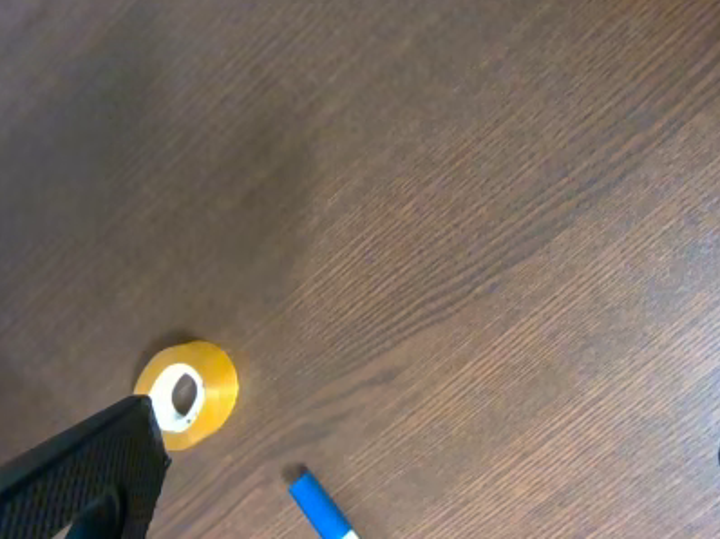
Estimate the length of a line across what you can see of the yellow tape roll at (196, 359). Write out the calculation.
Real size ≈ 5.2 cm
Opposite edges: (168, 350), (214, 432)
Size in pixels = √((214 - 168)² + (432 - 350)²) = 94 px
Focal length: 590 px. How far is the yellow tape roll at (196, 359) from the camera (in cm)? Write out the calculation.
Depth = focal length × real size / size in pixels = 590 × 5.2 / 94 = 32.6 cm
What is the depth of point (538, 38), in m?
0.31
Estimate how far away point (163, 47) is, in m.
0.35
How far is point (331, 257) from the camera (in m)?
0.33
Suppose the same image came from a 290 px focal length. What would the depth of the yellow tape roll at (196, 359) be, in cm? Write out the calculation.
Depth = focal length × real size / size in pixels = 290 × 5.2 / 94 = 16.0 cm
